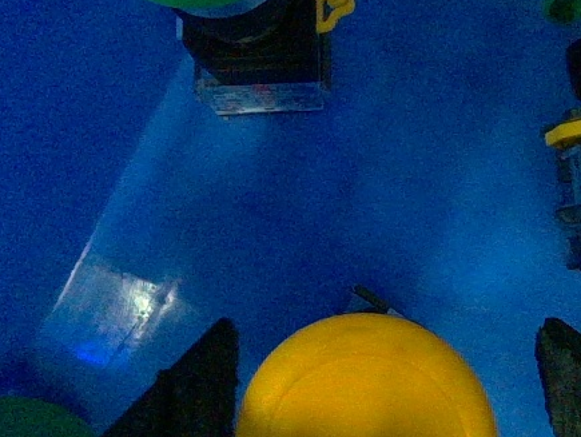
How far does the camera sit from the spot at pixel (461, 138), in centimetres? 15.7 centimetres
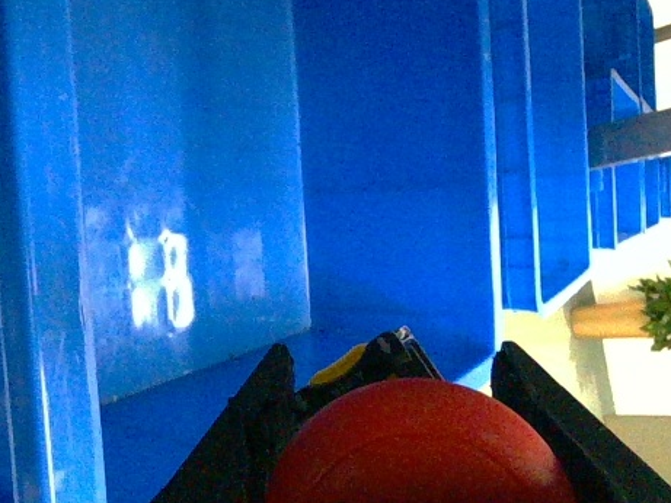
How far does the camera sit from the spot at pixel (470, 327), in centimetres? 42.6 centimetres
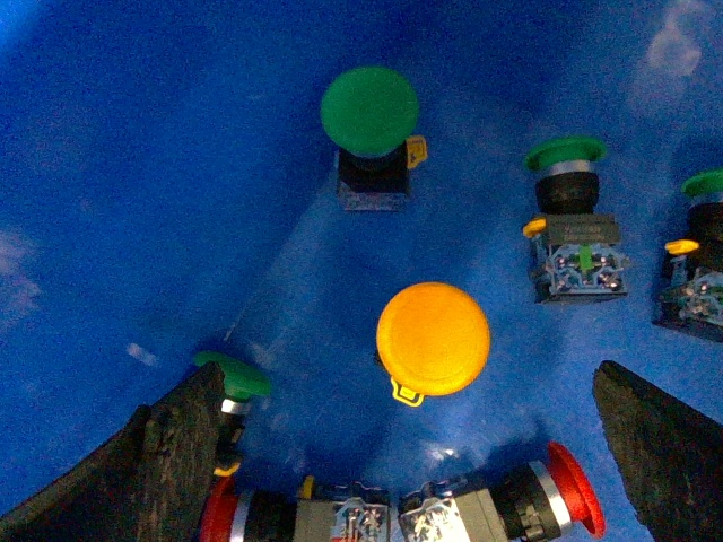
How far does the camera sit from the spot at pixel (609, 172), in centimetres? 25.0 centimetres
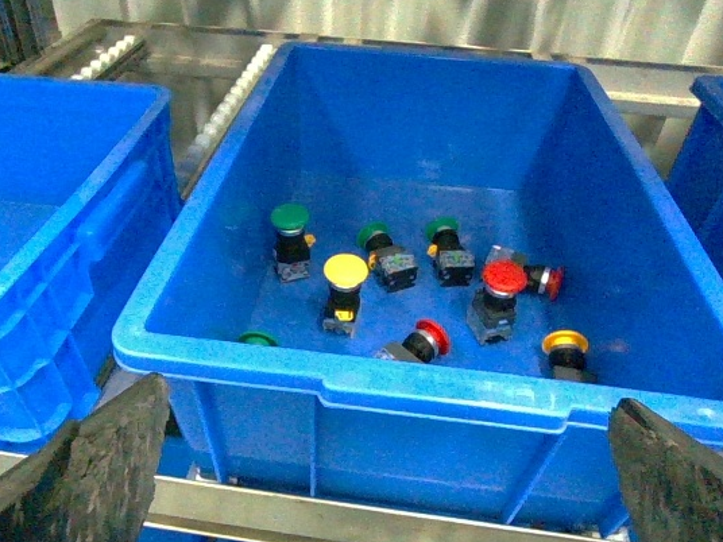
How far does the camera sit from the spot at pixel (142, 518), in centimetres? 8.9 centimetres
